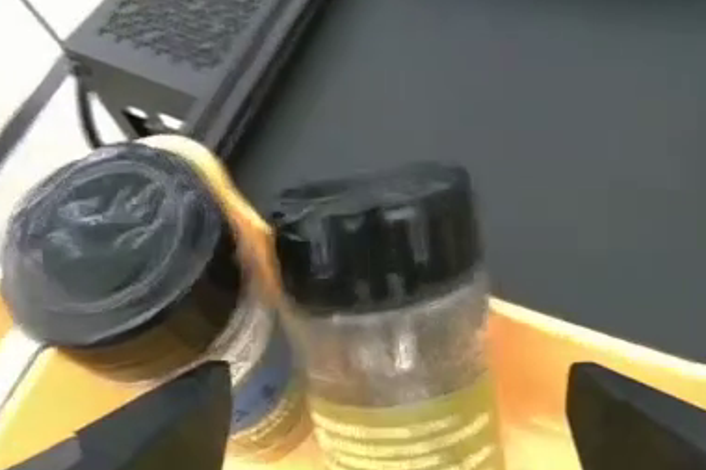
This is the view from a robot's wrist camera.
- The dark-lidded jar seen at (127, 292) is the destination. Which way should the dark glossy lid seen at (374, 231) be pushed: left or right?
= left
- Considering the gripper fingers open to 5 centimeters, is the dark glossy lid seen at (374, 231) too wide to fit between them?
= No
